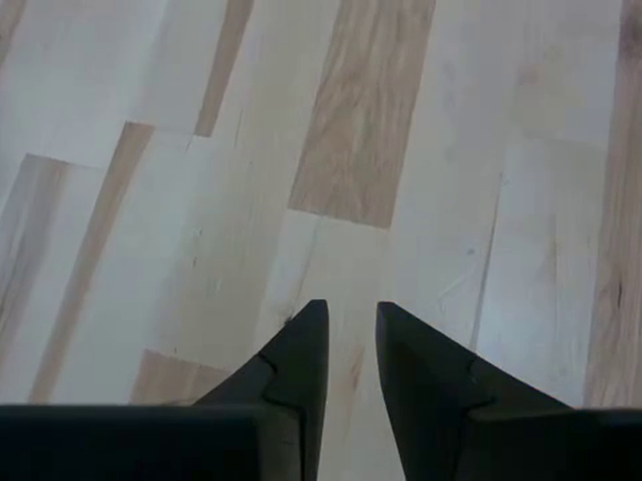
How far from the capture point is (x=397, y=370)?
8.7 centimetres

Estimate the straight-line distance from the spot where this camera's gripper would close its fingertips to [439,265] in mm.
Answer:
88

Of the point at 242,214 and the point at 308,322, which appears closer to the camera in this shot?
the point at 308,322

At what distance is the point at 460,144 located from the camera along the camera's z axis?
0.20 m

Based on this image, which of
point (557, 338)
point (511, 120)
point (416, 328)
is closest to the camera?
point (416, 328)

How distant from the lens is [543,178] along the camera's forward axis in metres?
0.19

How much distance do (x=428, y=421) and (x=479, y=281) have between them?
12.3 cm

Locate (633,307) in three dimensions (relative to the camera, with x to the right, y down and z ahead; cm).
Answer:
(12.8, 2.8, 17.8)

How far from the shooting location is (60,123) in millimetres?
209

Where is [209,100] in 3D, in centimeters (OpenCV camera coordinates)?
(-5.4, -6.7, 20.8)

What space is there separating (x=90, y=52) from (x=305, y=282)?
0.16m

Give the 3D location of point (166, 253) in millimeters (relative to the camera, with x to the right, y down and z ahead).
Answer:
(-69, 6, 192)

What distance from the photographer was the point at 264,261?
0.19 meters

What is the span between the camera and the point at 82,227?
196 mm

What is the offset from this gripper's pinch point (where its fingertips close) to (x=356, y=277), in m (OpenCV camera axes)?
(0.007, -0.004, 0.077)

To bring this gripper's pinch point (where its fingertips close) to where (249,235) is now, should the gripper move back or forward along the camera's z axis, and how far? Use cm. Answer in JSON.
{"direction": "forward", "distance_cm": 8.3}

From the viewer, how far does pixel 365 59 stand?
21.0 centimetres

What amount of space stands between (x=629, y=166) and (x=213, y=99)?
19.2cm

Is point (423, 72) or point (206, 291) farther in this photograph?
point (423, 72)

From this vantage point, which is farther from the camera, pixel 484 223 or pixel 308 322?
pixel 484 223

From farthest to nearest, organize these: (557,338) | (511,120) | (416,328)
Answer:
(511,120), (557,338), (416,328)

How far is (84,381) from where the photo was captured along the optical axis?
18.0 centimetres

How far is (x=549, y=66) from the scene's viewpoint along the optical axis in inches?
8.08

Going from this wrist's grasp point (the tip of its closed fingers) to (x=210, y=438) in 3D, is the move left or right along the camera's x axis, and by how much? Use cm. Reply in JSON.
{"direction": "left", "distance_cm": 1.7}

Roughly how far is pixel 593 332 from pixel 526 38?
0.456 feet

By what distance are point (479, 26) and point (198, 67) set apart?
139mm

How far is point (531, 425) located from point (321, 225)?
15.1 centimetres
